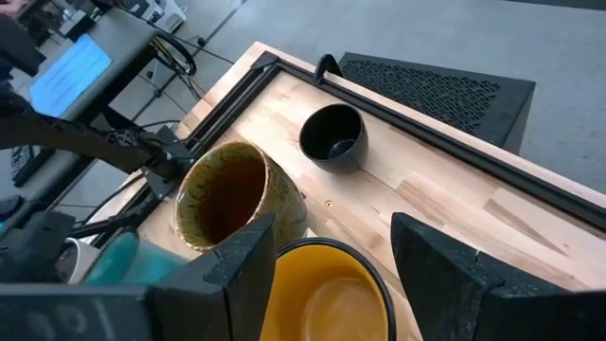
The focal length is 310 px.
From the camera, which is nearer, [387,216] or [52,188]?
[387,216]

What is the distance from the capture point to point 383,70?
100.1 cm

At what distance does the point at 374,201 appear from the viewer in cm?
50.5

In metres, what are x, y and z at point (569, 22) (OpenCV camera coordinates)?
(1.273, -0.722, 1.462)

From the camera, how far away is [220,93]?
0.814m

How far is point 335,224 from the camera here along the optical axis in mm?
517

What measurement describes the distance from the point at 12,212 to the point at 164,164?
0.507 meters

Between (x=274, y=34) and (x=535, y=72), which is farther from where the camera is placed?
(x=274, y=34)

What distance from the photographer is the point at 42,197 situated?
0.818 meters

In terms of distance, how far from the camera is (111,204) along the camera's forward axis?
75.2cm

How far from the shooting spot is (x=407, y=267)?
0.092m

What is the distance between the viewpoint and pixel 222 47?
2620 millimetres

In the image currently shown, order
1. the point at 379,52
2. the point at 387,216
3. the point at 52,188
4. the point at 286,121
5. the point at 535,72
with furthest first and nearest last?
the point at 379,52 > the point at 535,72 > the point at 52,188 > the point at 286,121 > the point at 387,216

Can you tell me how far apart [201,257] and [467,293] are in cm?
5.9

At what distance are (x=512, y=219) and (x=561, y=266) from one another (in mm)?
73

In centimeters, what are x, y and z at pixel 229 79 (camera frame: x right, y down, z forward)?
(-20.5, -25.2, 82.7)

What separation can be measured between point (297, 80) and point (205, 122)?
9.78 inches
